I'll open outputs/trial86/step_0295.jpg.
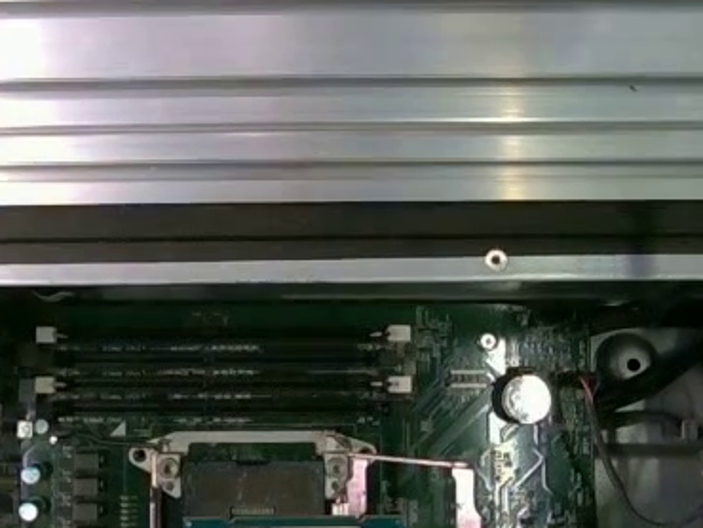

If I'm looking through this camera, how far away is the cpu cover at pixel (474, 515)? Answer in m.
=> 0.315m.
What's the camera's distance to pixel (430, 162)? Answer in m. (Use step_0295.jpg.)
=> 0.357m.
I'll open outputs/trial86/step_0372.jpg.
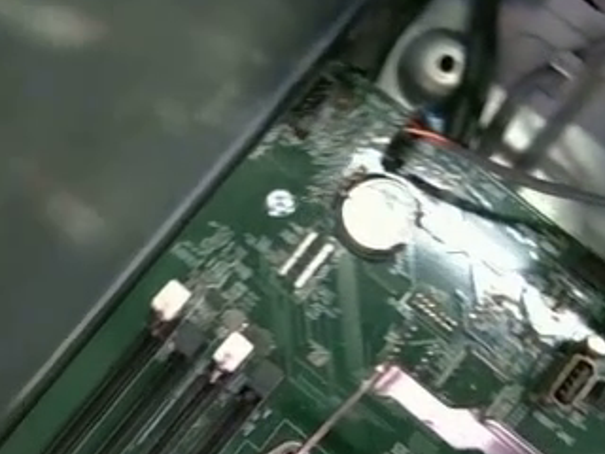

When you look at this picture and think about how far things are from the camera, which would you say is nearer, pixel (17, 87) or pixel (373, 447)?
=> Pixel (17, 87).
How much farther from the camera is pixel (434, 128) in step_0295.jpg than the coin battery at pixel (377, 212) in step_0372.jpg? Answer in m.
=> 0.155m.
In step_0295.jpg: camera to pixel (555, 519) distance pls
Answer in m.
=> 0.319m.
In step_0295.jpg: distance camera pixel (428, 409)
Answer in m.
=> 0.319m.
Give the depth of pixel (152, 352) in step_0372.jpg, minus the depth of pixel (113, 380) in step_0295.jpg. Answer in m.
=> -0.107m.
